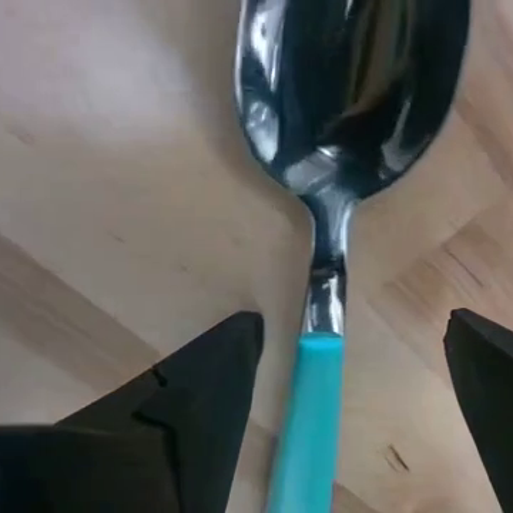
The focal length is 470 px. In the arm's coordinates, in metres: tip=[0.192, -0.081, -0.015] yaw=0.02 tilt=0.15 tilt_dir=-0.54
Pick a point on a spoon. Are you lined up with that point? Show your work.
Spoon: pixel (349, 63)
Going straight down, the gripper lands at: (361, 334)
Offset right in the picture ~ -0.006 m
Offset up in the picture ~ 0.059 m
Picture right, in the arm's axes = (cos(yaw), sin(yaw)) = (cos(0.02), sin(0.02)) = (1.000, 0.020)
Picture up, in the arm's axes = (-sin(yaw), cos(yaw)) = (-0.020, 1.000)
Move = offset right * picture right + offset up * picture up = -0.006 * (1.000, 0.020) + 0.059 * (-0.020, 1.000) = (-0.007, 0.059) m
Target = tip + move = (0.192, -0.081) + (-0.007, 0.059) = (0.185, -0.022) m
Distance to move = sqrt((-0.007)**2 + 0.059**2) = 0.059 m
Lined up (within 0.02 m)? 0.059 >= 0.02, so no
